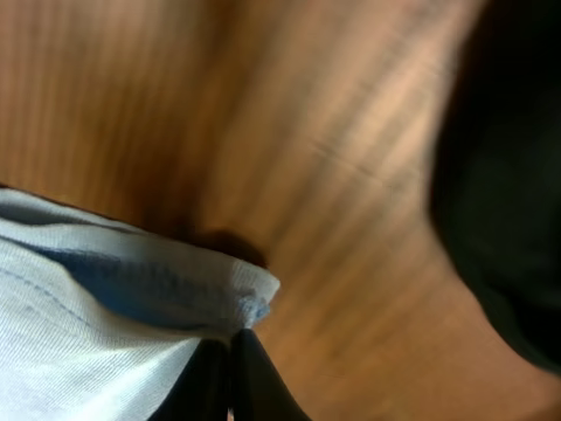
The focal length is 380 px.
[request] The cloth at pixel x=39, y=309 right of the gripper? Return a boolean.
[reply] false
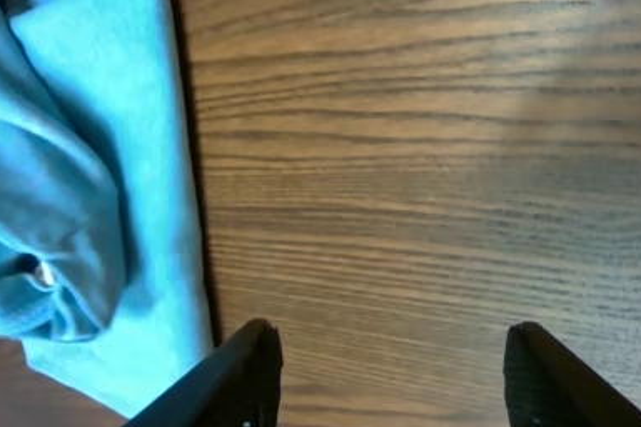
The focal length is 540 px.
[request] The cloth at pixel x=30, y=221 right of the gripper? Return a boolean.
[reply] false
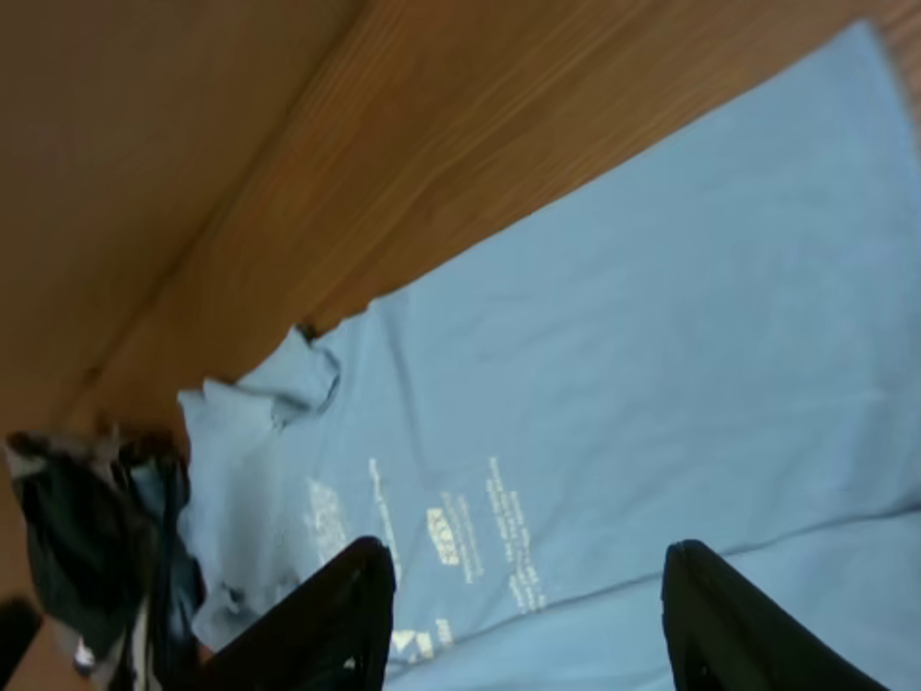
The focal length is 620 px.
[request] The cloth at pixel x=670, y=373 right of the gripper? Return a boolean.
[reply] true
